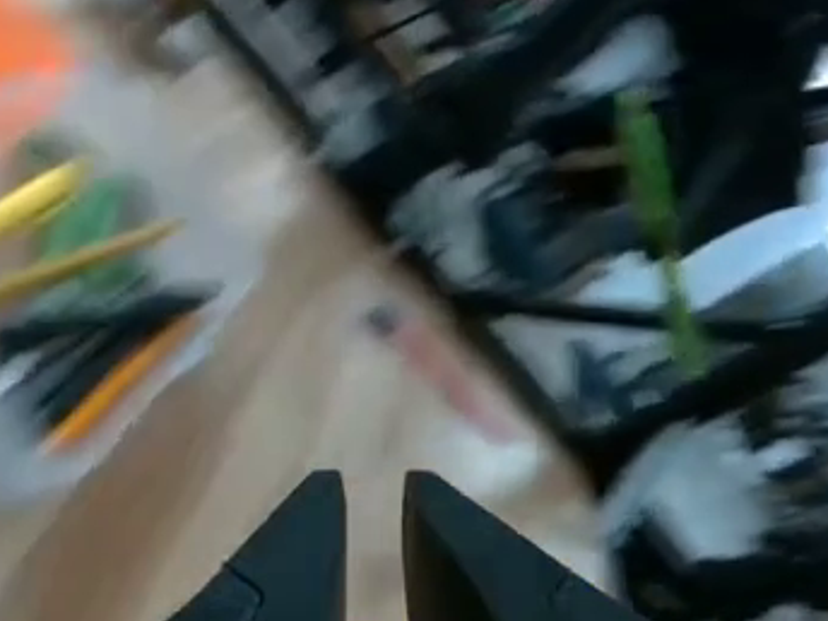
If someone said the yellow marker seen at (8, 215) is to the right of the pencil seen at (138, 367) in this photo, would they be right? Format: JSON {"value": "no"}
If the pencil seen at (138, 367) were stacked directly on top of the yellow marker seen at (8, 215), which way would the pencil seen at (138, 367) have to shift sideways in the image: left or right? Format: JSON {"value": "left"}
